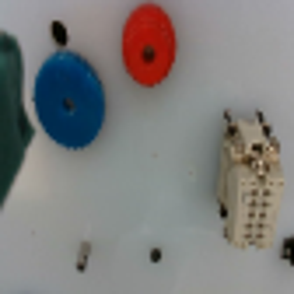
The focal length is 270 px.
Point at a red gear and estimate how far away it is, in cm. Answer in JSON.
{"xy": [148, 40], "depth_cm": 26.5}
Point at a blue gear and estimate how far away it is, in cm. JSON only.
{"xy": [71, 99], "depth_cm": 31.9}
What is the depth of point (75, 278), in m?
0.437
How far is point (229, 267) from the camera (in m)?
0.400
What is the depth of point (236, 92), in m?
0.311
